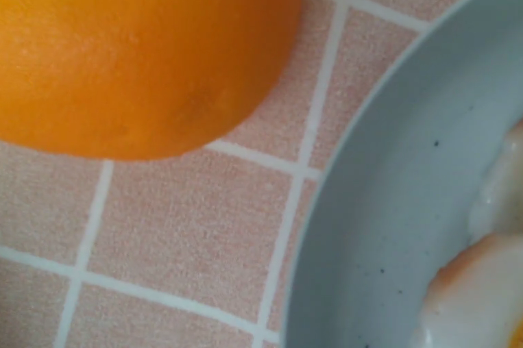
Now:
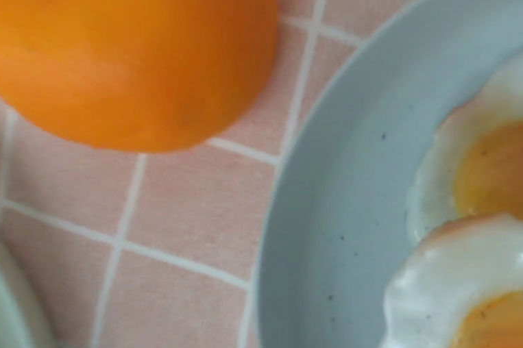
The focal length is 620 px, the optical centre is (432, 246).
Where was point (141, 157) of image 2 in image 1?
[107, 162]
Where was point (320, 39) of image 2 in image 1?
[352, 13]
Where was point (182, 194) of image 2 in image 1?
[165, 212]
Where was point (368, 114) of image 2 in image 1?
[424, 114]
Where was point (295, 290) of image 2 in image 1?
[323, 338]
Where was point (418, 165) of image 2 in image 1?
[485, 180]
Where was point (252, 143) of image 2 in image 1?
[261, 147]
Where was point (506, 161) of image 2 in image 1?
out of view
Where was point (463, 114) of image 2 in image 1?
out of view
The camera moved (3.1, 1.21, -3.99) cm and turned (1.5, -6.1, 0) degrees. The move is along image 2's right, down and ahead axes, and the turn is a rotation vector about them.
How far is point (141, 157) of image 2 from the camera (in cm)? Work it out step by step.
Match in image 1: (107, 162)
Lens distortion: small
Without the rotation = (107, 162) rotated by (-1.5, 6.1, 0) degrees = (188, 182)
Shift in x = 188 − 141 = 47 px
Pixels from centre = 188 − 432 = -244 px
Depth = (focal length × move right − pixels from centre × move ahead) / shift = (620 × 3.1 − (-244) × (-3.99)) / 47 = (1922 − 973.56) / 47 = 948.44 / 47 = 20.2 cm
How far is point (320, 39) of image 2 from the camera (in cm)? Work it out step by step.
Match in image 1: (352, 13)
Lens distortion: small
Without the rotation = (352, 13) rotated by (-1.5, 6.1, 0) degrees = (419, 33)
Shift in x = 419 − 320 = 99 px
Pixels from centre = 419 − 432 = -13 px
Depth = (focal length × move right − pixels from centre × move ahead) / shift = (620 × 3.1 − (-13) × (-3.99)) / 99 = (1922 − 51.87) / 99 = 1870.13 / 99 = 18.9 cm
